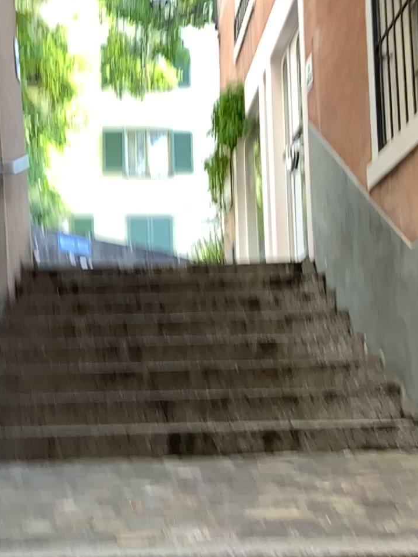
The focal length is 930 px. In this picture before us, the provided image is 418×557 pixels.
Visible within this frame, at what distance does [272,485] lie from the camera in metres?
2.73

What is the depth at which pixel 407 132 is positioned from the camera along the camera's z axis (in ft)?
15.4

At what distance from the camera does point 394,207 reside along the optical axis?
16.2 feet

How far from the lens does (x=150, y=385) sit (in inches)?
194

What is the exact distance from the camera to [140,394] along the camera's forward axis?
4.80 m
